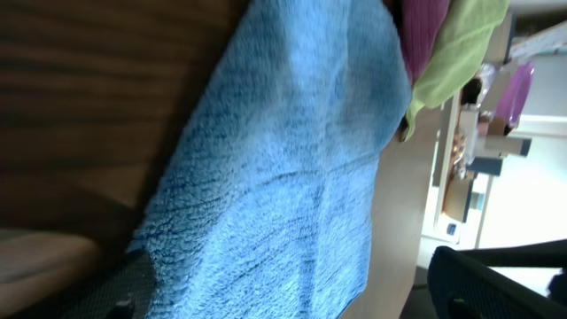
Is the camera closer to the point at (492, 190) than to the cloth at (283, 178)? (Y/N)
N.
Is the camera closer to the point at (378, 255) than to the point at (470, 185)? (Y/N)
Y.
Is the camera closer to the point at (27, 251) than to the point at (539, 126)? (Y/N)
Y.
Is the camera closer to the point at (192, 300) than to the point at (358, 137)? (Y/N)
Y.
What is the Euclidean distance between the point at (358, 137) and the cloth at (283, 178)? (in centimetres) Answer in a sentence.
The 3D distance between the point at (358, 137) and the cloth at (283, 178) comes to 11.2 centimeters.
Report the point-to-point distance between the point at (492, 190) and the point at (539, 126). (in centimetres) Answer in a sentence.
The actual distance between the point at (492, 190) and the point at (539, 126) is close to 65.0 centimeters.
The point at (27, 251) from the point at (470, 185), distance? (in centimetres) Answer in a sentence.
The point at (470, 185) lies at a distance from the point at (27, 251) of about 122.4 centimeters.
